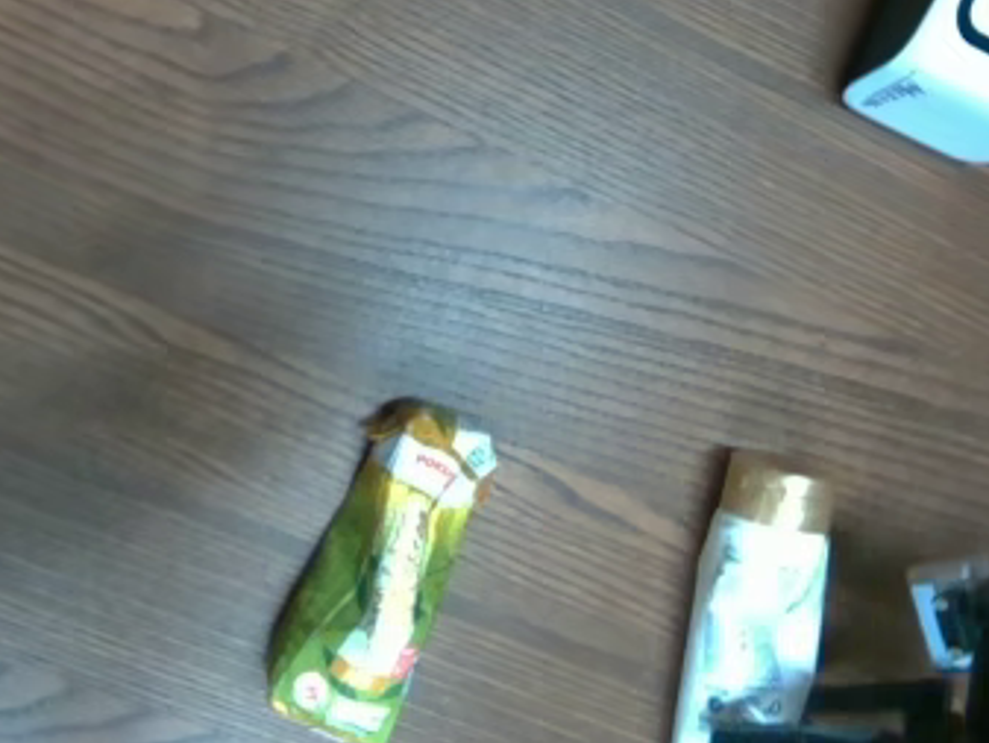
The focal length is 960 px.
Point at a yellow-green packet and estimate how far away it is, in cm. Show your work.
Pixel: (368, 597)
Endpoints: (316, 726), (439, 408)
Apparent size = √((439 − 316)² + (726 − 408)²) = 341 px
True size ≈ 13.6 cm
Depth = focal length × true size / apparent size = 960 × 13.6 / 341 = 38.3 cm
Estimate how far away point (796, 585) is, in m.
0.430
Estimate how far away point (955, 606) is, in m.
0.366
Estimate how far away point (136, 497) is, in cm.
40.4
